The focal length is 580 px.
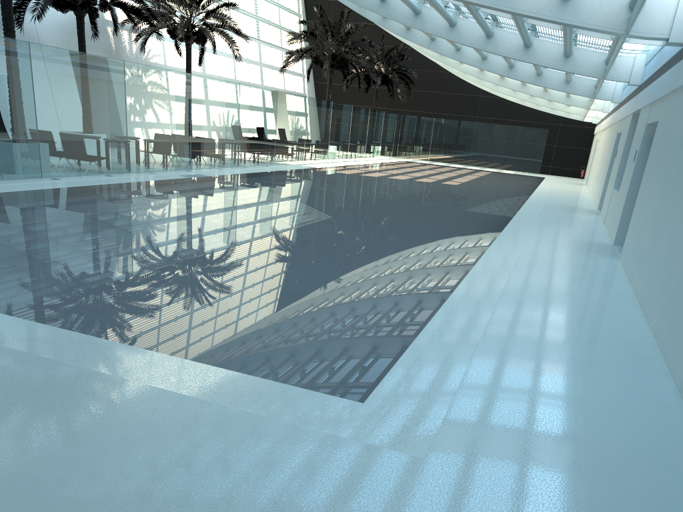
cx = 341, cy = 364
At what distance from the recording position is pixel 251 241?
881 cm

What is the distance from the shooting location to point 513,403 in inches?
163

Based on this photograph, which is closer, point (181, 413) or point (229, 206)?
point (181, 413)

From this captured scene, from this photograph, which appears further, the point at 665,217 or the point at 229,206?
the point at 229,206

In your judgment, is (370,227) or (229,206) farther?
(229,206)

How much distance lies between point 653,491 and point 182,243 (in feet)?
22.2

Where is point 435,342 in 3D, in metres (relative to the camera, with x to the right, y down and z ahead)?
(0.85, -0.20, 5.30)

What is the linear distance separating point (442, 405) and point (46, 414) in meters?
2.51

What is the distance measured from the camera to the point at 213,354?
4.57 meters

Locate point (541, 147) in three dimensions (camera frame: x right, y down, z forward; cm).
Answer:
(1225, -1328, 3555)

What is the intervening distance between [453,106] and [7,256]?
1434 inches

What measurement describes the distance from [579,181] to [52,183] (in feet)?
96.4

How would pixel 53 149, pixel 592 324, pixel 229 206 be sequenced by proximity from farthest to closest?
pixel 53 149, pixel 229 206, pixel 592 324

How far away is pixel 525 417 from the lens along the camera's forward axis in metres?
3.96

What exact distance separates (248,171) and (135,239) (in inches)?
480

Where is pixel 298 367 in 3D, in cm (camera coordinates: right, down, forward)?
(-33, 3, 448)

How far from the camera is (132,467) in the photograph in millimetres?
2965

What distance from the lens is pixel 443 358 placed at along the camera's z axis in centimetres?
492

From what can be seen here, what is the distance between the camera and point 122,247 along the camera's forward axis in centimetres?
764

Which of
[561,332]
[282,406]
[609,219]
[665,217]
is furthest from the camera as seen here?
[609,219]

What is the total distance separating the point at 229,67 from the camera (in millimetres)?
30319

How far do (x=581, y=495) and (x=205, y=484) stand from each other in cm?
199

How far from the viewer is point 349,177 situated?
21.1 metres
